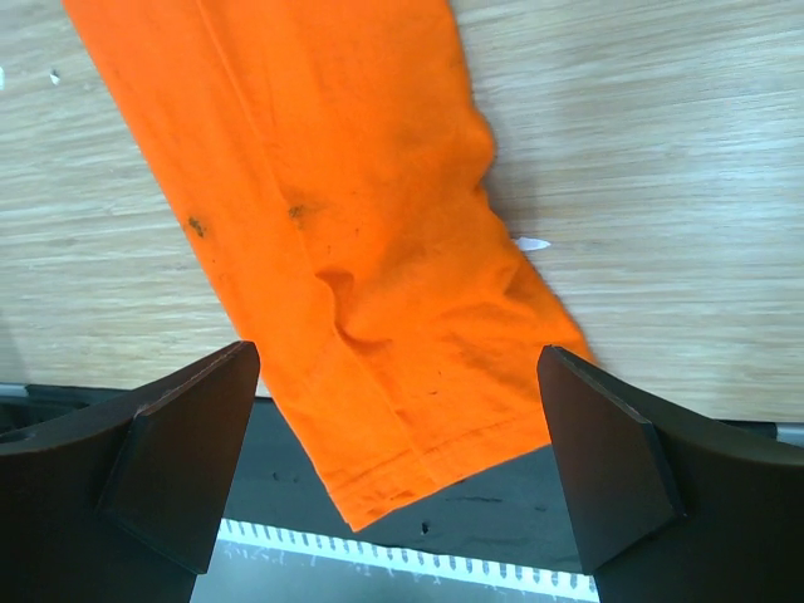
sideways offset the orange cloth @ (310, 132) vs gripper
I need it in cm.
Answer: My estimate is 4.6 centimeters left.
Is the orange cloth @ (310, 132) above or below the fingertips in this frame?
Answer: The orange cloth @ (310, 132) appears above the fingertips in the frame.
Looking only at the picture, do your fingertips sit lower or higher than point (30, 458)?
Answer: The fingertips are higher in the picture.
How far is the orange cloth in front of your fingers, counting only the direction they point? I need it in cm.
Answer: Around 14.5 centimeters forward.
